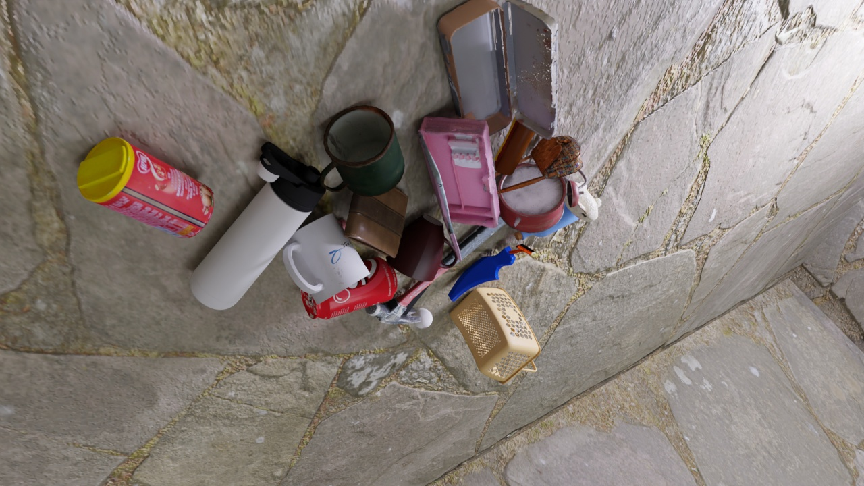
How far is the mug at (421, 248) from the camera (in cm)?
99.9
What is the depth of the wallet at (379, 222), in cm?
86.7
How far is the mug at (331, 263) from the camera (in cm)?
82.8
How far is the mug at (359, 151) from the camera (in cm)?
75.1
